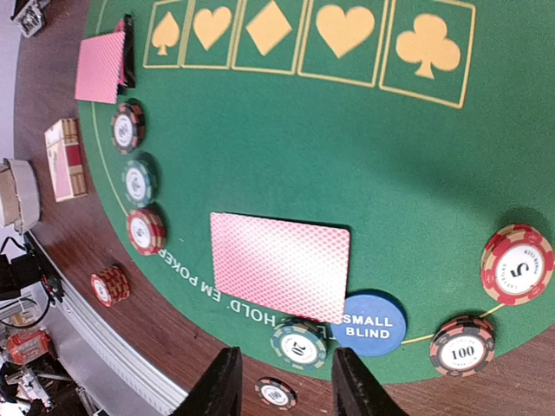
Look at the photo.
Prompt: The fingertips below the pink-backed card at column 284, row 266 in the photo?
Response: yes

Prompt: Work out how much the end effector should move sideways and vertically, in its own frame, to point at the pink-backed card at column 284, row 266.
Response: 0.001 meters to the left, then 0.022 meters down

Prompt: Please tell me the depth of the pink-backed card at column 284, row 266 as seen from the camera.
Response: 0.184 meters

